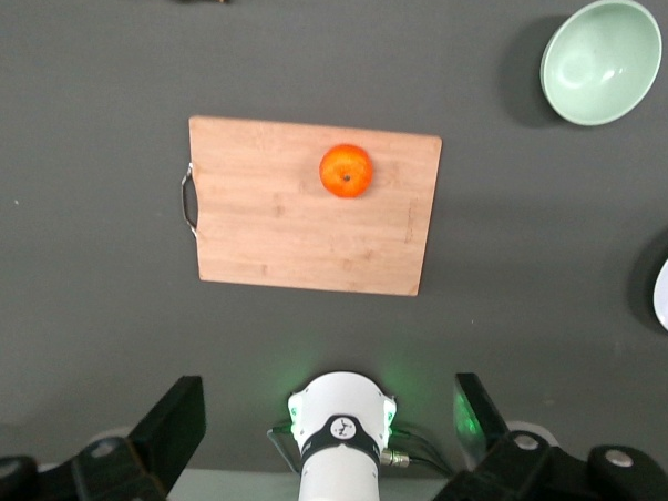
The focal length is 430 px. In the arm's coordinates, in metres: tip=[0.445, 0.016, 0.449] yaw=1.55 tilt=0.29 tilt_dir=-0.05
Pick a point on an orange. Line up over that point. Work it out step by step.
Orange: at (346, 165)
Spot straight below the gripper: (351, 174)
Error right in the image ~ -0.006 m
Error up in the image ~ 0.011 m
Image right, in the arm's axes = (cos(yaw), sin(yaw)) = (cos(1.55), sin(1.55)) = (0.021, 1.000)
Image up, in the arm's axes = (-sin(yaw), cos(yaw)) = (-1.000, 0.021)
Move = error right * image right + error up * image up = -0.006 * (0.021, 1.000) + 0.011 * (-1.000, 0.021) = (-0.011, -0.006) m
Goal = tip + move = (0.445, 0.016) + (-0.011, -0.006) = (0.434, 0.010) m
Distance to move = sqrt((-0.011)**2 + (-0.006)**2) = 0.013 m
Lined up to begin with (within 0.02 m)? 0.013 < 0.02, so yes
